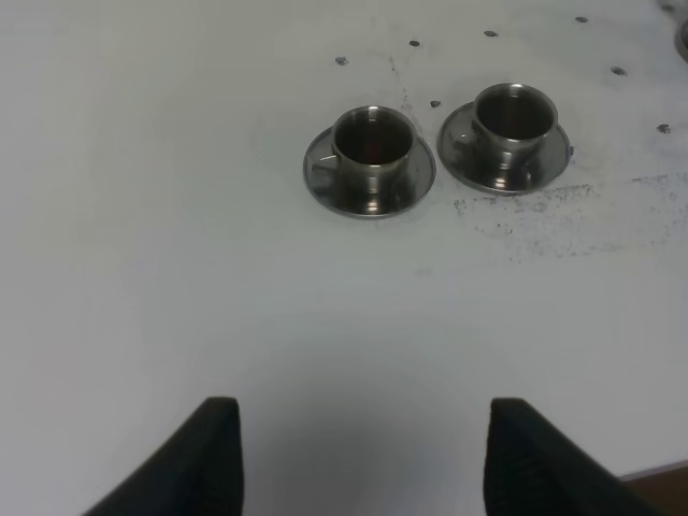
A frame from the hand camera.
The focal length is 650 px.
Check: the spot at (290, 357) nearer than 20 cm to camera?
Answer: No
Can you tell if the spot at (397, 176) is closer to the camera than the spot at (227, 88)?
Answer: Yes
Is it the spot at (97, 173) or the spot at (514, 296) that's farther from the camera?
Answer: The spot at (97, 173)
From this vantage point, how far off is the spot at (266, 225)? I need it in cm.
Answer: Roughly 44.8 cm
Tell me the distance between the camera and the spot at (399, 290). I need it in cm.
Answer: Roughly 41.7 cm
